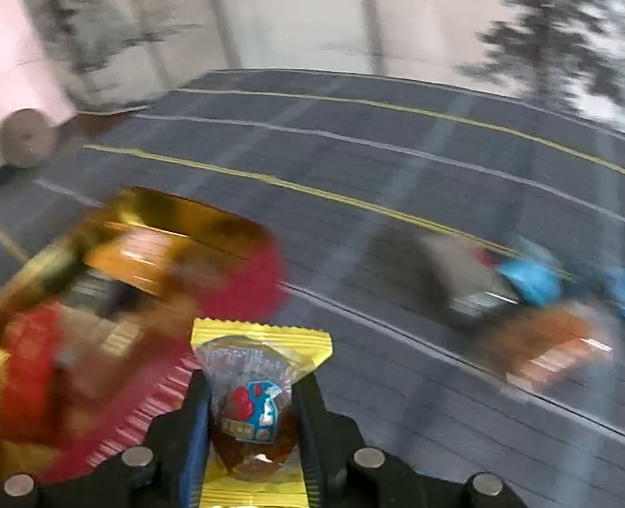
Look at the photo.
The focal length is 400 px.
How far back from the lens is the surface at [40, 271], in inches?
10.9
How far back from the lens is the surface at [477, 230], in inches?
11.9
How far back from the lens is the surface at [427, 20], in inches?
34.6
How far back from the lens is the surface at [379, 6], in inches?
36.4
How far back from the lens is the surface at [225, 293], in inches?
8.8
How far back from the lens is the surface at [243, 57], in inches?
47.8
